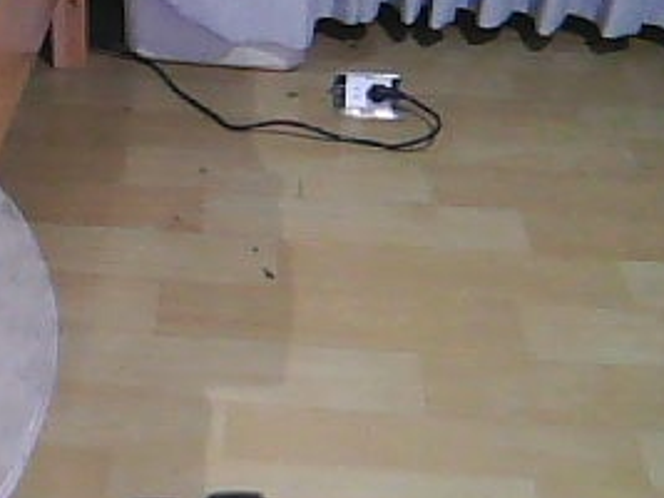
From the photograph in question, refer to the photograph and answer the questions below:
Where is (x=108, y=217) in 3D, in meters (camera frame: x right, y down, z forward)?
(-0.339, -0.048, 1.851)

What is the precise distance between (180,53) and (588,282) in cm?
90.1

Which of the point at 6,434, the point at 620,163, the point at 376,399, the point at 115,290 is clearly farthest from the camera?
the point at 620,163

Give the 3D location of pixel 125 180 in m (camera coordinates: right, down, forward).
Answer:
(-0.329, -0.110, 1.948)

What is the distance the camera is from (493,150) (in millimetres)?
2151

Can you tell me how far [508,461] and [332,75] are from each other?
1.04 metres

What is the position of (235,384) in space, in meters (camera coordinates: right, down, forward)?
(-0.123, 0.173, 1.562)

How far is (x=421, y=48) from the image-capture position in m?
2.48

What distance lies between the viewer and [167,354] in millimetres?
1599

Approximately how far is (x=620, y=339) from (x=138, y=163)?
0.80m

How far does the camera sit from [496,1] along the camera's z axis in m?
2.45

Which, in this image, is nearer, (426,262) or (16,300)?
(16,300)

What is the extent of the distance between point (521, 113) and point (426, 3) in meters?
0.34

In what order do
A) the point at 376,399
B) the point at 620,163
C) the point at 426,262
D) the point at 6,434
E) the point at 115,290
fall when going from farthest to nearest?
the point at 620,163 > the point at 426,262 > the point at 115,290 > the point at 376,399 > the point at 6,434

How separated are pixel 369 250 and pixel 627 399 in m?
0.43

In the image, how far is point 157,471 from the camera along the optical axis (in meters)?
1.42

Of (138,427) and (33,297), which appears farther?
(33,297)

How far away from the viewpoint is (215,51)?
230.6 centimetres

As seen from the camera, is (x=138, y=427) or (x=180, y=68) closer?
(x=138, y=427)

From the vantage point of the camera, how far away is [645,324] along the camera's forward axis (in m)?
1.77

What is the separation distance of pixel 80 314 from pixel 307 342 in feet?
1.01

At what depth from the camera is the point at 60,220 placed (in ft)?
6.02

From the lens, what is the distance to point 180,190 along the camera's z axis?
1.94 m
